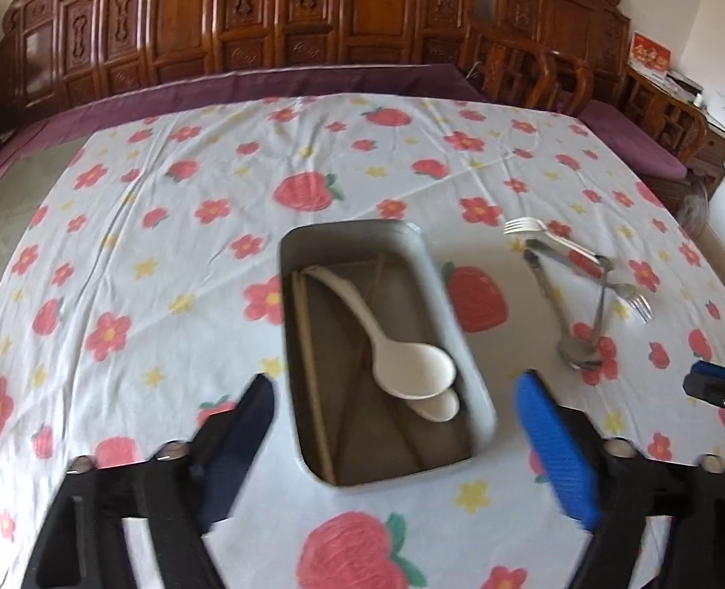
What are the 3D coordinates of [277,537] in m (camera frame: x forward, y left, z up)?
(0.200, 0.062, -0.165)

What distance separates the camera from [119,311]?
0.299 meters

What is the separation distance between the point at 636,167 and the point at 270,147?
41.35 inches

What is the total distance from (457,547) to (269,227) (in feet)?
1.135

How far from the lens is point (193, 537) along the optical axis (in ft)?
0.167

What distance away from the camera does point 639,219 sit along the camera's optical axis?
0.445 metres

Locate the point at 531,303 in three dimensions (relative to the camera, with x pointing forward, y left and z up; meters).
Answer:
(0.330, -0.167, -0.010)

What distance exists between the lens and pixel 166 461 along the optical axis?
6.9 centimetres

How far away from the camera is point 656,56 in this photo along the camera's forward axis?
3.270 ft

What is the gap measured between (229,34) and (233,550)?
134.6 cm

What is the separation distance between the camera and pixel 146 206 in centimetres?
39.4

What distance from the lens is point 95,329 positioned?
0.931 ft

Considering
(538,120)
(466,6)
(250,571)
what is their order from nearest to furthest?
(250,571), (538,120), (466,6)

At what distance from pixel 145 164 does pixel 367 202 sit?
1.168ft

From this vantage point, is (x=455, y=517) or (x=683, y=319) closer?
(x=455, y=517)

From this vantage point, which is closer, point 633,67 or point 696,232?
point 633,67

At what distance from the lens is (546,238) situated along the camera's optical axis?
15.03 inches

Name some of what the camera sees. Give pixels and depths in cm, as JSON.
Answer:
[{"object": "grey rectangular metal tray", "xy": [460, 346], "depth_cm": 24.6}]
